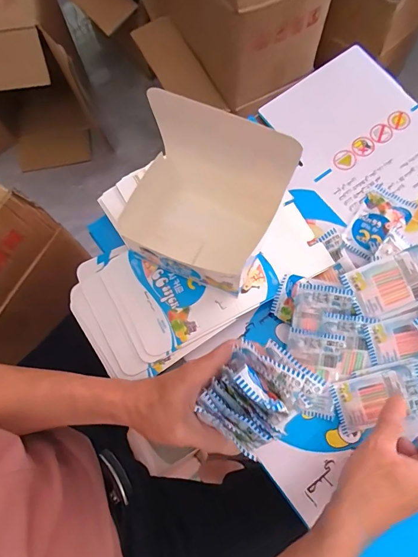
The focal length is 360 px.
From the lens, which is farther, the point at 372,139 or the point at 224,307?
the point at 372,139

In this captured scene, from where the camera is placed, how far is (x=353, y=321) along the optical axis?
16.64 inches

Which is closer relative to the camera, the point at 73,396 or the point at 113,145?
the point at 73,396

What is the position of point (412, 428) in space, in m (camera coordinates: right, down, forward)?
(0.244, 0.180, 0.419)

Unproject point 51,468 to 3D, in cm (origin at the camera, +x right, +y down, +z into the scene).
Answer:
(-14.9, 18.1, 33.3)

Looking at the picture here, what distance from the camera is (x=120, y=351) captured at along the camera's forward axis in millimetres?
438

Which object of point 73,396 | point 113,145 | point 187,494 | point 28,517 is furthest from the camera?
point 113,145

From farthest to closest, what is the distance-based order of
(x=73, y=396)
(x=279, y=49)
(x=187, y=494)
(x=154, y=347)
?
(x=279, y=49)
(x=187, y=494)
(x=154, y=347)
(x=73, y=396)

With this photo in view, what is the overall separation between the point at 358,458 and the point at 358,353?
0.126 metres

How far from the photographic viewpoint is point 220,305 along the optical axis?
1.460 feet

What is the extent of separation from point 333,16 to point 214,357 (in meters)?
1.023

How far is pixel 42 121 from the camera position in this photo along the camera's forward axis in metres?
1.178

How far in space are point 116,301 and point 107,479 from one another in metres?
0.212

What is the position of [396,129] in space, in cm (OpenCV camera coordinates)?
(27.3, -21.5, 54.1)

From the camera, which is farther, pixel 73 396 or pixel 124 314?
pixel 124 314

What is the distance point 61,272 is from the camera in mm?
622

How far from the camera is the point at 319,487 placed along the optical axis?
40.3 centimetres

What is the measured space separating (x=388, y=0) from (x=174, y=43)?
1.957 ft

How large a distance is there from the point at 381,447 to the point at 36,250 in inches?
21.70

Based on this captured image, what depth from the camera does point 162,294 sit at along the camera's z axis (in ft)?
1.488

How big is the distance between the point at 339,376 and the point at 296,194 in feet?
0.834

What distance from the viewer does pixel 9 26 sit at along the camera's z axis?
0.918m

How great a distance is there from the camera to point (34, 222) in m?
0.560
